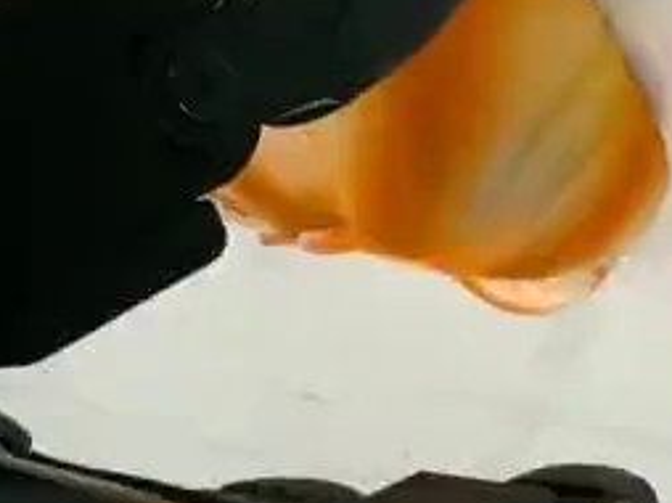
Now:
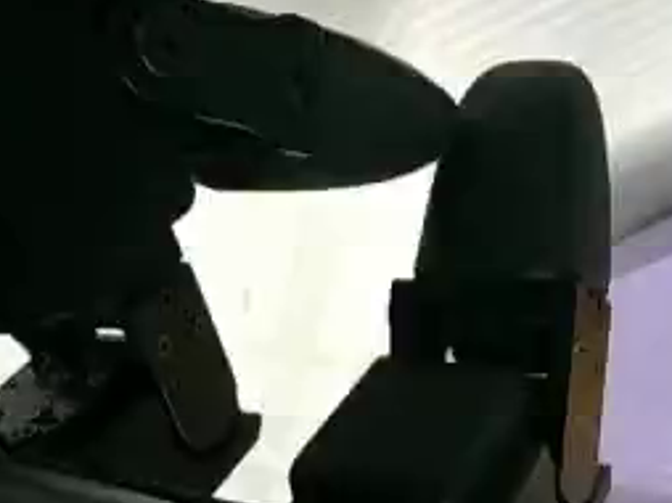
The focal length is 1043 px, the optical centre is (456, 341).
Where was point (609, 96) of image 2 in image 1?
out of view
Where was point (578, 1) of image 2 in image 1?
out of view
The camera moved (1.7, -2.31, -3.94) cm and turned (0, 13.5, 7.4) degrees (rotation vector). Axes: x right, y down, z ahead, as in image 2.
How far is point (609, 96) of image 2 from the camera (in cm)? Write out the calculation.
Same point in image 1: out of view, so can't triangulate
Depth ≈ 22.2 cm
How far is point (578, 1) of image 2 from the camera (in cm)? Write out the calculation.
Same point in image 1: out of view, so can't triangulate
Depth ≈ 20.1 cm
